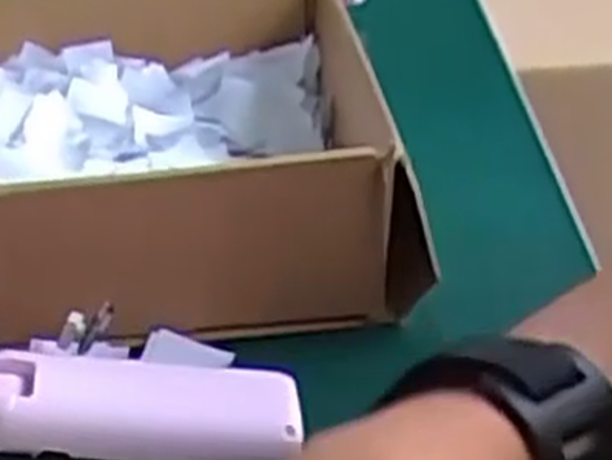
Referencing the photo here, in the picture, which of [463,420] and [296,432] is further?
[296,432]

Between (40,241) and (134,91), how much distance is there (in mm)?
187

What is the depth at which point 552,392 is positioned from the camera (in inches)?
11.68

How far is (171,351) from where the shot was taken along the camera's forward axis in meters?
0.442

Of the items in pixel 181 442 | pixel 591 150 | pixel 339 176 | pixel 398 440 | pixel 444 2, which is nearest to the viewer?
pixel 398 440

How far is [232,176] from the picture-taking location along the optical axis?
0.413 meters

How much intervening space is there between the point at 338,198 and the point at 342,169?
12 mm

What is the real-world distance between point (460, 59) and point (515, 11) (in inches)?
6.82

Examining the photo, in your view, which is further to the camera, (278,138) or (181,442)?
(278,138)

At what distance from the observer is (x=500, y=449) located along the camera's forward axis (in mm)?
277

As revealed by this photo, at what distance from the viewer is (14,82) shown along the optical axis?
1.870 ft

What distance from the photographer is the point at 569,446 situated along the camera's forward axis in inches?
11.62

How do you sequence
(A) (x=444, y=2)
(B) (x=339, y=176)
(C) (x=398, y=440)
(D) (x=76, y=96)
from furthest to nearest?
(A) (x=444, y=2)
(D) (x=76, y=96)
(B) (x=339, y=176)
(C) (x=398, y=440)

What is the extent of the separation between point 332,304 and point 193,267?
56 mm

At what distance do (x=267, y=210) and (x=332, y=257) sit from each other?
34 mm

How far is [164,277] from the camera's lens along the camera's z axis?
1.404 feet

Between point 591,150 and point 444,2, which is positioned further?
point 591,150

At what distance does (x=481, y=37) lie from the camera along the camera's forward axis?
83.7 centimetres

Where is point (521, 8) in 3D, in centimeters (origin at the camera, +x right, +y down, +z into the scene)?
(17.0, -17.5, 99.1)

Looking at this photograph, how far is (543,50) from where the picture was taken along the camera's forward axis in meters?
1.036

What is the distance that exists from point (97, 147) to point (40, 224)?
5.01 inches

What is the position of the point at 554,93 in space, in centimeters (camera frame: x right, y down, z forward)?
(17.2, -9.4, 86.8)

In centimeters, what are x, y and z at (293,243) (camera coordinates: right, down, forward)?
(-0.5, 0.5, 43.3)
